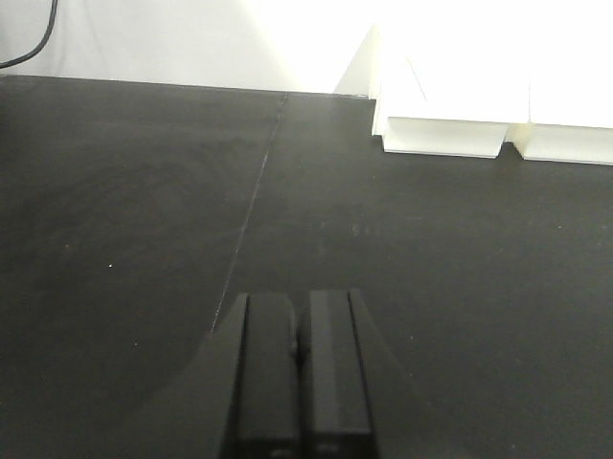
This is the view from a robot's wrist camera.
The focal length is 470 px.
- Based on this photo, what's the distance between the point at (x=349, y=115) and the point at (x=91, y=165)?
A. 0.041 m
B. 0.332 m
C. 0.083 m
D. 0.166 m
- B
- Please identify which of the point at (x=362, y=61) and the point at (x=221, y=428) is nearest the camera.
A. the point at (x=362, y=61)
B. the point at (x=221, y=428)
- B
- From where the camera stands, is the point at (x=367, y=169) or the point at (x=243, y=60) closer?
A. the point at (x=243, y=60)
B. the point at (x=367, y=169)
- B
